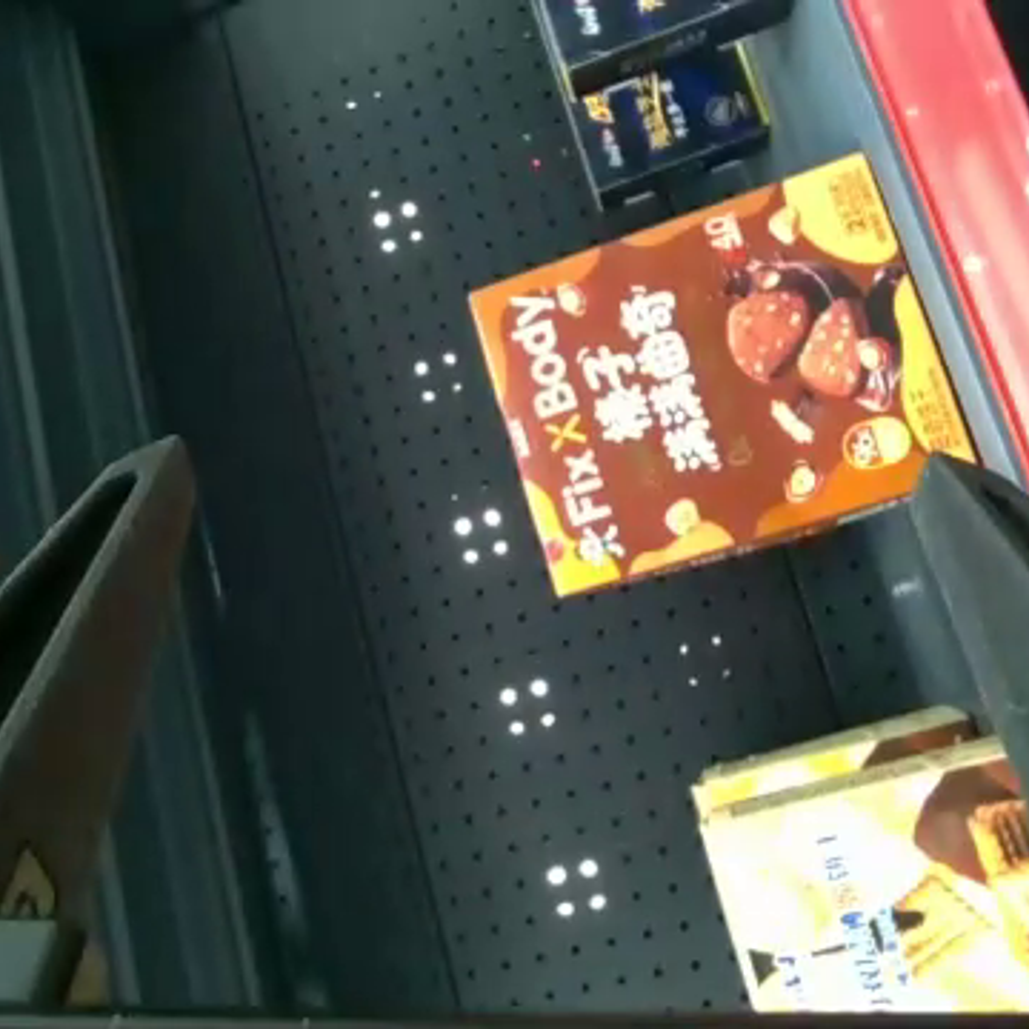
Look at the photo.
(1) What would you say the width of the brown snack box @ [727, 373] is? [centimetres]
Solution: 17.0
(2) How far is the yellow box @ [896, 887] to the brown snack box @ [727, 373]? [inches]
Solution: 8.2
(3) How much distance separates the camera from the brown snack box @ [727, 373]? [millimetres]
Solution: 373
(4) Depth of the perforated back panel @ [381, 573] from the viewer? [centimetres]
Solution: 62.8
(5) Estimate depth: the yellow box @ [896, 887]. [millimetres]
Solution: 353
